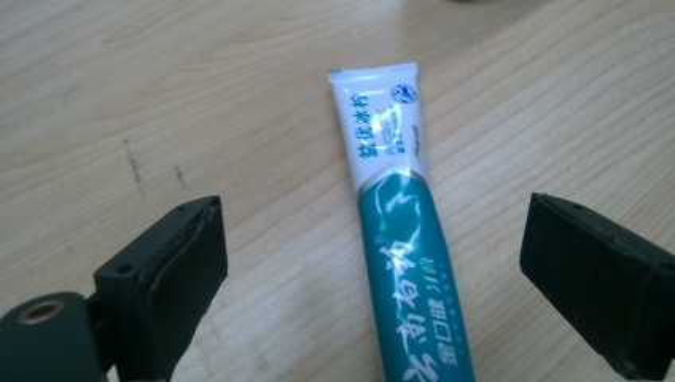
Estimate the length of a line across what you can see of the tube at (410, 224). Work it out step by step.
Physical span ≈ 3.2 cm
Endpoints: (361, 233), (438, 219)
Span in the image = √((438 - 361)² + (233 - 219)²) = 78 px
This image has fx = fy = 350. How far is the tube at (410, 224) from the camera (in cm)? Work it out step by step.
Distance from the camera = focal length · physical span / span in the image = 350 · 3.2 / 78 = 14.4 cm
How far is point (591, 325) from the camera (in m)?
0.07
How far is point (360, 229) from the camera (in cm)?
15.9
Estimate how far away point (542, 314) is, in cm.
13.7
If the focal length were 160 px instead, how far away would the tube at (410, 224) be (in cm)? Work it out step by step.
Distance from the camera = focal length · physical span / span in the image = 160 · 3.2 / 78 = 6.6 cm
